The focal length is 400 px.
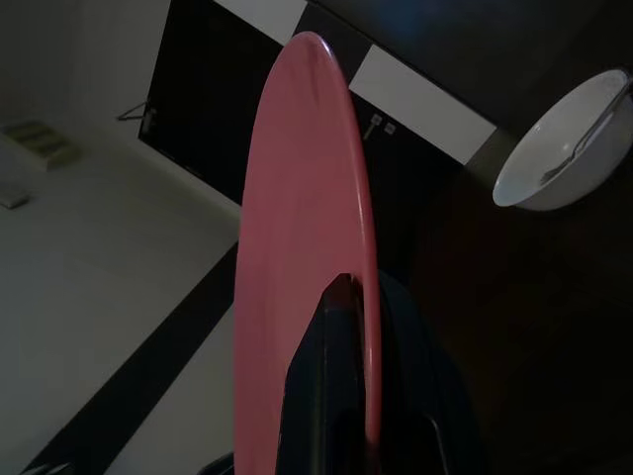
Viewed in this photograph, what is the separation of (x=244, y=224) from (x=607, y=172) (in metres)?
0.286

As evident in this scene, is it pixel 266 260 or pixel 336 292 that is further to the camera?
pixel 266 260

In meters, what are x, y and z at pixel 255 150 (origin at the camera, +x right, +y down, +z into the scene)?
(-0.032, -0.042, 0.207)

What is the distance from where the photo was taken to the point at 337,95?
0.094 m

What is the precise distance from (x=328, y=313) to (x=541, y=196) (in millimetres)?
316

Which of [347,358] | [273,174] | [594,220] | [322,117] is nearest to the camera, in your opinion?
[347,358]

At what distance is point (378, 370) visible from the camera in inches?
2.66

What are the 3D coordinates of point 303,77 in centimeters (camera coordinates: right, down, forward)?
(-0.5, -5.3, 13.6)

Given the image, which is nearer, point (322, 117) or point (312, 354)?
point (312, 354)

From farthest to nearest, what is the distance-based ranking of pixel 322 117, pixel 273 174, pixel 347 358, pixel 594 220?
pixel 594 220 → pixel 273 174 → pixel 322 117 → pixel 347 358

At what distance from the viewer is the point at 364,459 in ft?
0.202

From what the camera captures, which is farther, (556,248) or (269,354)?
(556,248)

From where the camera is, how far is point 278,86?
0.534ft

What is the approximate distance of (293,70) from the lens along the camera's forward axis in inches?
5.62

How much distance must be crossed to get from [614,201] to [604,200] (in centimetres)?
1.2

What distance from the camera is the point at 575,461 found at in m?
0.204

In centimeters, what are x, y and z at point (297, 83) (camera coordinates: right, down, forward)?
(-0.7, -5.4, 14.5)

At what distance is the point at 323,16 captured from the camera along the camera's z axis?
1031 mm

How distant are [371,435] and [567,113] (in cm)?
42.3

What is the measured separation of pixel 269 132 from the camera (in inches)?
7.34

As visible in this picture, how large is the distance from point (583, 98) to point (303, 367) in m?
0.409

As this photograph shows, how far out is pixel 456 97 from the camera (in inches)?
42.84

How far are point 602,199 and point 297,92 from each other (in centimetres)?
28.5
